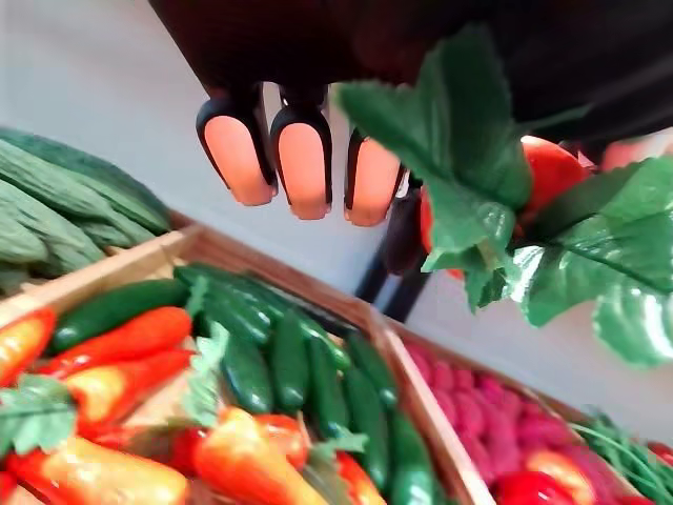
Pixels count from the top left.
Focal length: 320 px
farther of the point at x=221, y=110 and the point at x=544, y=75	the point at x=221, y=110
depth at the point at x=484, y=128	3 inches
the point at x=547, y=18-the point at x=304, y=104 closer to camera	the point at x=547, y=18
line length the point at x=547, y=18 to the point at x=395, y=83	1 inch
